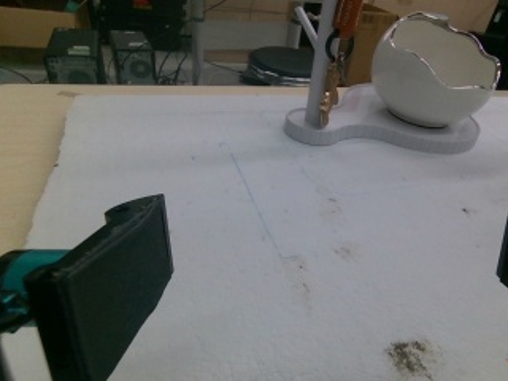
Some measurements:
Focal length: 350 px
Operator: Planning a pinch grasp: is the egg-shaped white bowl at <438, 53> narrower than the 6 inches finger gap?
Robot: yep
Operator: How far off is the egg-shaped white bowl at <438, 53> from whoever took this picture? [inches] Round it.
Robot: Around 16 inches.
